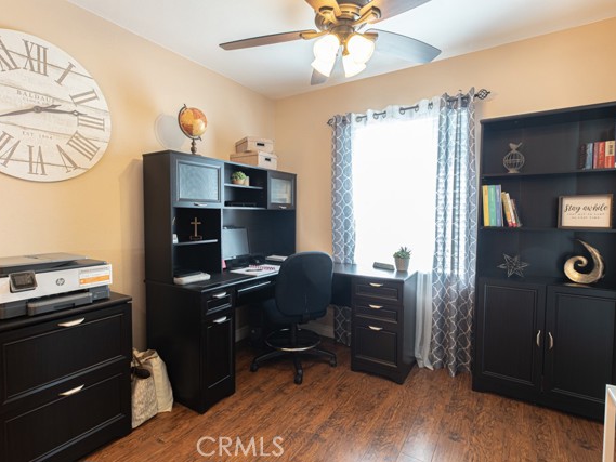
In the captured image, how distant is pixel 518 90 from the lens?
2548mm

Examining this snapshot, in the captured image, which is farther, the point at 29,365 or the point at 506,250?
the point at 506,250

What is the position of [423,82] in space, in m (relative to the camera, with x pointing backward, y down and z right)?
(-2.88, -1.27, 0.99)

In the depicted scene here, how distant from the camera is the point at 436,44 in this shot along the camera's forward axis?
8.37 feet

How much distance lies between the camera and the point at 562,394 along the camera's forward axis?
2.20m

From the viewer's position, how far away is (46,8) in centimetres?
186

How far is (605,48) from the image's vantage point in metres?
2.29

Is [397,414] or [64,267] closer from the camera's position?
[64,267]

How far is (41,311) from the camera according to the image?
5.02ft

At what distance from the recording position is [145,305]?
242 centimetres

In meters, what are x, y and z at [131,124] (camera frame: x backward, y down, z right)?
(-2.32, -0.76, -1.27)

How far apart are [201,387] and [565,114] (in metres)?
2.97

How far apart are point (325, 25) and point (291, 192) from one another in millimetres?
1893

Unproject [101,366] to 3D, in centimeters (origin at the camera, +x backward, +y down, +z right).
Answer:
(-175, 73, -112)

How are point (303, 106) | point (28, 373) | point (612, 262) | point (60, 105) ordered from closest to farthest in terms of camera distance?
point (28, 373) → point (60, 105) → point (612, 262) → point (303, 106)

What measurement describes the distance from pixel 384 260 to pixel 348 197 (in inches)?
26.9

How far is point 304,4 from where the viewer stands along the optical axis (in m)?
2.03

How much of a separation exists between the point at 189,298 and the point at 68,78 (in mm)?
1533

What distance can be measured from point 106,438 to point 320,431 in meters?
1.21

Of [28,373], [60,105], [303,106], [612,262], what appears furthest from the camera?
[303,106]

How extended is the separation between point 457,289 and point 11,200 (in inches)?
121

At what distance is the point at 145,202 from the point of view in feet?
7.60
